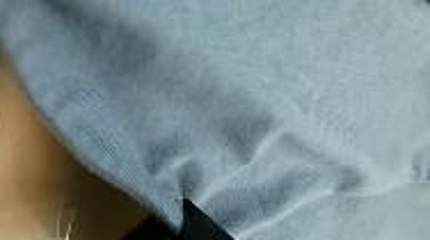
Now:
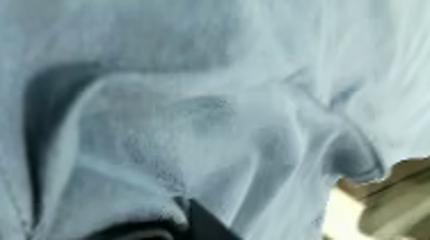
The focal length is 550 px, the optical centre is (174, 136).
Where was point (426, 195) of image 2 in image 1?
out of view
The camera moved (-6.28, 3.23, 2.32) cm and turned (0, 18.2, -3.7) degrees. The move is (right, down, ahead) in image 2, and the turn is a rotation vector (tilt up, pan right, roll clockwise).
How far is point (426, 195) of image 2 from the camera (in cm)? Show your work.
Same point in image 1: out of view, so can't triangulate
Estimated depth ≈ 72.1 cm
